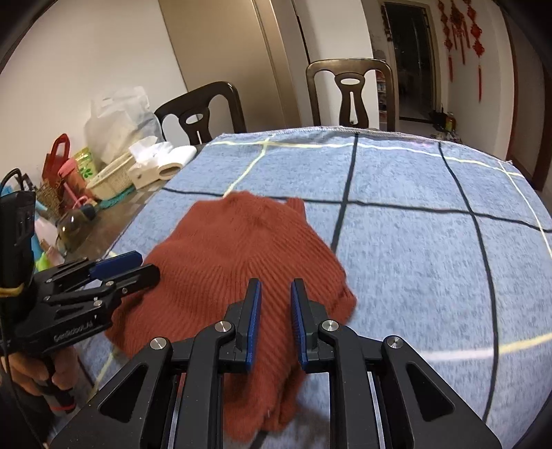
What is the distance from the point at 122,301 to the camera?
0.15m

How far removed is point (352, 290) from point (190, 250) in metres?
0.14

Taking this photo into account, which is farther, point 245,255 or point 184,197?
point 184,197

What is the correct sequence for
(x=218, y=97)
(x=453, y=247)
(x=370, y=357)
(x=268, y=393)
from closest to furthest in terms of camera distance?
(x=370, y=357), (x=268, y=393), (x=453, y=247), (x=218, y=97)

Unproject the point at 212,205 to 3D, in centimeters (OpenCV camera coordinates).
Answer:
(-7.4, -3.2, 24.6)

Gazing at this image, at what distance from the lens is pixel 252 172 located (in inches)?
13.22

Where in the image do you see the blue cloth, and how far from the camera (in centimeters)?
(431, 242), 16.4 centimeters

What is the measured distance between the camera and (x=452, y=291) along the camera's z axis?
0.12 m

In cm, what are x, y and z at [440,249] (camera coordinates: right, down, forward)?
(15.8, 1.6, 15.6)

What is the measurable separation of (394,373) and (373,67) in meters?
1.03

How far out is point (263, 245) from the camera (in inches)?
6.60

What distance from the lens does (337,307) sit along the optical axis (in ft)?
0.44

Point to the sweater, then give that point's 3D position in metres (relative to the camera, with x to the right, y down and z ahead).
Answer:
(235, 249), at (-0.032, 0.014, 0.176)

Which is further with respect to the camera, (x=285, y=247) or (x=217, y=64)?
(x=217, y=64)

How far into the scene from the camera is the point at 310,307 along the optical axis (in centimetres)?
9.4

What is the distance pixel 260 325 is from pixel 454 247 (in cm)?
19.1

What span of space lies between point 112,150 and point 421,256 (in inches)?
34.91

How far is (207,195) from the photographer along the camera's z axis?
1.027ft

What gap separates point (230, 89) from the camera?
599 mm
